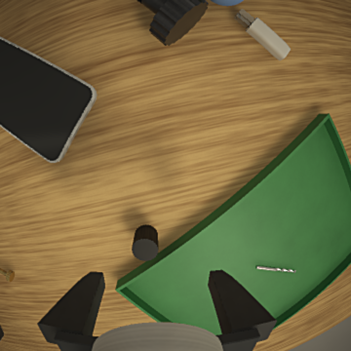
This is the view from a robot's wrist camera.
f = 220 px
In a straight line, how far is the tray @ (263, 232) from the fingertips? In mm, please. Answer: 124 millimeters
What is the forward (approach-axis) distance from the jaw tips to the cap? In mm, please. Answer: 42 millimeters
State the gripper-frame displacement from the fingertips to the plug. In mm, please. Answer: Right: 92 millimeters, up: 177 millimeters, forward: 59 millimeters
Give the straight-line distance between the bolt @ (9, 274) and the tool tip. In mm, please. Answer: 193 millimeters
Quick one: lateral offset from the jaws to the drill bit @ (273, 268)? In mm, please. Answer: Right: 127 millimeters
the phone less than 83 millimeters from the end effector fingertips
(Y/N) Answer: N
